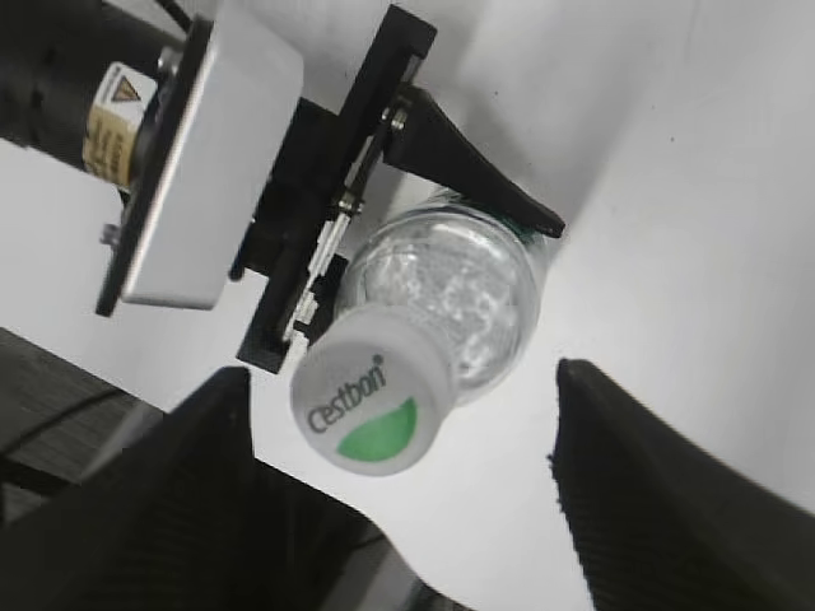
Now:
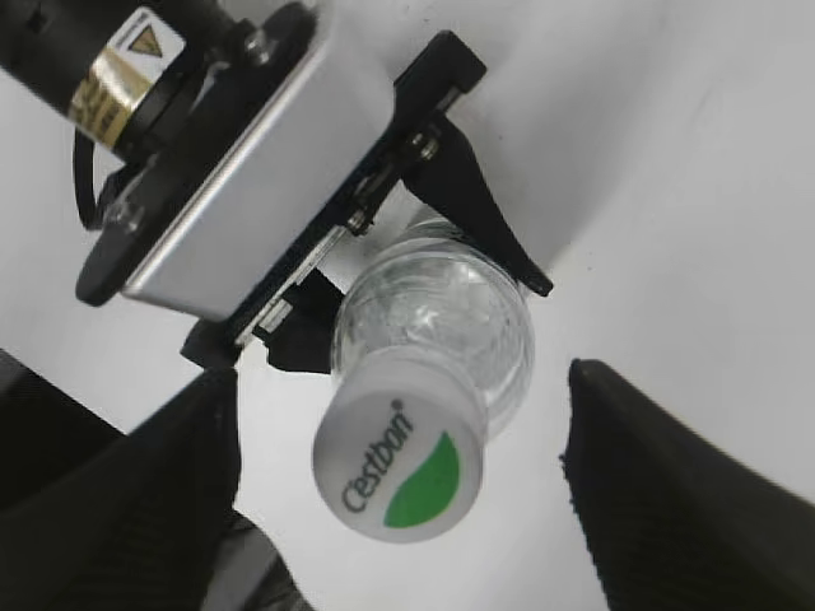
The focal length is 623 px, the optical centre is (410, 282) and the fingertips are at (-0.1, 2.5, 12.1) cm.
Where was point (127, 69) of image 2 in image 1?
[116, 118]
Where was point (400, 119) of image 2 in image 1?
[367, 100]
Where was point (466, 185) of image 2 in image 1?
[438, 143]
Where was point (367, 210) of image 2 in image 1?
[355, 191]
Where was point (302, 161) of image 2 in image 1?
[231, 148]
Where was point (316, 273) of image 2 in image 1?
[339, 261]
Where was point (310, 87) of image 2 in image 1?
[211, 83]
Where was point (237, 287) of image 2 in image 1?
[211, 273]
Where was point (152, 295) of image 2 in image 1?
[143, 297]
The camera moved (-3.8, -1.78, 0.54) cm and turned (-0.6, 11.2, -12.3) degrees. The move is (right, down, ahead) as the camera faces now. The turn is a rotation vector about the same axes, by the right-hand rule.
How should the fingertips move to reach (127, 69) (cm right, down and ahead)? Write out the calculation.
Match in image 1: (116, 118)
Lens distortion: small
Corrected for the turn = (116, 118) rotated by (0.6, -11.2, 12.3) degrees = (0, 11)
Parallax in x = 0 - 127 = -127 px
Pixels from centre = 0 - 410 = -410 px
Depth = (focal length · move right - pixels from centre · move ahead) / parallax = (623 · (-3.8) - (-410) · 0.54) / (-127) = (-2367.4 - (-221.4)) / (-127) = -2146 / (-127) = 16.9 cm
Right of the camera = (x - centre x) · depth / focal length = (127 - 410) · 16.9 / 623 = -7.7 cm
Down from the camera = (y - centre y) · depth / focal length = (69 - 282) · 16.9 / 623 = -5.8 cm
Offset = (right, down, depth) - fingertips = (-7.7, -5.8, 16.9) - (-0.1, 2.5, 12.1) = (-7.6, -8.3, 4.8) cm
Between the fingers? no
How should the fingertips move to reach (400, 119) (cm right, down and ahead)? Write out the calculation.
Match in image 1: (367, 100)
Lens distortion: small
Corrected for the turn = (367, 100) rotated by (0.6, -11.2, 12.3) degrees = (284, 69)
Parallax in x = 284 - 400 = -116 px
Pixels from centre = 284 - 410 = -126 px
Depth = (focal length · move right - pixels from centre · move ahead) / parallax = (623 · (-3.8) - (-126) · 0.54) / (-116) = (-2367.4 - (-68.04)) / (-116) = -2299.36 / (-116) = 19.8 cm
Right of the camera = (x - centre x) · depth / focal length = (400 - 410) · 19.8 / 623 = -0.3 cm
Down from the camera = (y - centre y) · depth / focal length = (119 - 282) · 19.8 / 623 = -5.2 cm
Offset = (right, down, depth) - fingertips = (-0.3, -5.2, 19.8) - (-0.1, 2.5, 12.1) = (-0.2, -7.7, 7.7) cm
Between the fingers? no
